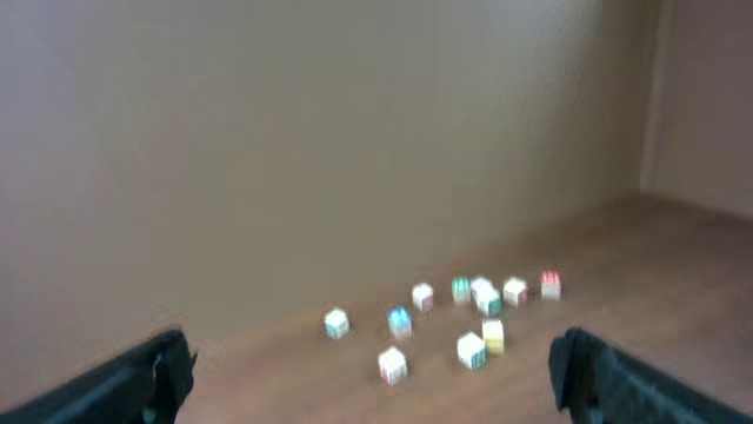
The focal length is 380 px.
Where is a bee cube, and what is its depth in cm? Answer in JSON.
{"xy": [472, 348], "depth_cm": 55.2}
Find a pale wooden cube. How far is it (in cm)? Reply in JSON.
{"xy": [393, 364], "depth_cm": 54.9}
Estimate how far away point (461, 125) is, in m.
0.759
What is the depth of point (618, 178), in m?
0.988
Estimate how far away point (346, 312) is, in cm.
71.2
